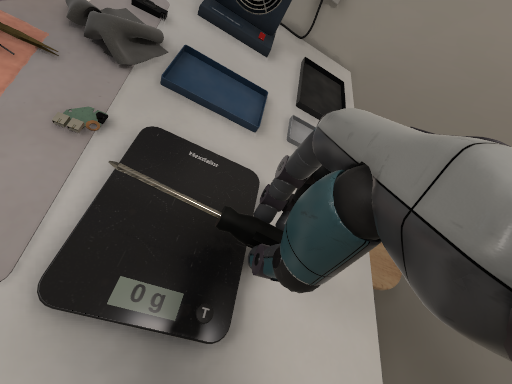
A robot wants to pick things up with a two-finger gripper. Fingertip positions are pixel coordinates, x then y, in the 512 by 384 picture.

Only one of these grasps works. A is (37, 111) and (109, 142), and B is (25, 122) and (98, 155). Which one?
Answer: A

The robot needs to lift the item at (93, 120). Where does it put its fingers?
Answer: [[39, 117], [117, 120]]

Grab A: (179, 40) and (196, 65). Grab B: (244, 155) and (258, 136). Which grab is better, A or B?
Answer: A

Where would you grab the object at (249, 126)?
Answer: [[187, 108], [209, 95]]

